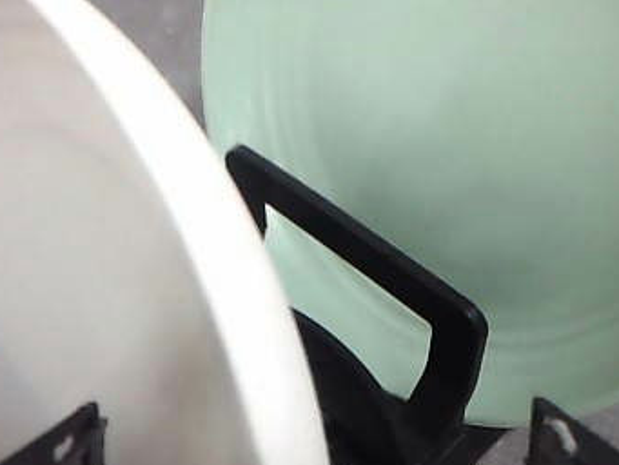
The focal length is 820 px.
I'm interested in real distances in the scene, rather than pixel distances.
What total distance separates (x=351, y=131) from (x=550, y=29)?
3.49 inches

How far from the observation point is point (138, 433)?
0.601 feet

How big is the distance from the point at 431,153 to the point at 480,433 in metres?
0.10

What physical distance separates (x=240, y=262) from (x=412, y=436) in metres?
0.17

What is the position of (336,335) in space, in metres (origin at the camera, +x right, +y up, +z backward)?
(0.010, -0.036, -0.287)

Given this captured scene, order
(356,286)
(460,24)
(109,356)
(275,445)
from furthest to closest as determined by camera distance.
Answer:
(356,286)
(460,24)
(109,356)
(275,445)

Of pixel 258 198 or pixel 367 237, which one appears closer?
pixel 367 237

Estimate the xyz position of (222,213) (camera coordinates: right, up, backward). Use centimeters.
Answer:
(-1.2, 0.3, -11.4)

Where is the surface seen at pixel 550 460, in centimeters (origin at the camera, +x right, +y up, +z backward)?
(3.2, -3.1, -11.1)

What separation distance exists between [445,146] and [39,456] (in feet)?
0.67

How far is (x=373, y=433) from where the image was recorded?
26.4 centimetres

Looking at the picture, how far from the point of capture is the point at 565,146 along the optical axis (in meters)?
0.25

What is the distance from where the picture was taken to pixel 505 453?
0.28m

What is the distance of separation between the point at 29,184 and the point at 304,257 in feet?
0.40

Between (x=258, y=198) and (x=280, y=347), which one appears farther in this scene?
(x=258, y=198)

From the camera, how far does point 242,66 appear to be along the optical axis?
318 millimetres

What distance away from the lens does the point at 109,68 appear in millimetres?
117

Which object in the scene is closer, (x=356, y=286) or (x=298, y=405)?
(x=298, y=405)

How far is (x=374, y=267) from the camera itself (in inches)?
9.71

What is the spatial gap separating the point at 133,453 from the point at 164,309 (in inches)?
1.64

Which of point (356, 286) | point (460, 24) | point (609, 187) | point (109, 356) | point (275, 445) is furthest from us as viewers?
point (356, 286)

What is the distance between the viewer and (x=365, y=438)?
0.27 metres

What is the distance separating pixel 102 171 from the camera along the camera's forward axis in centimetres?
17.1
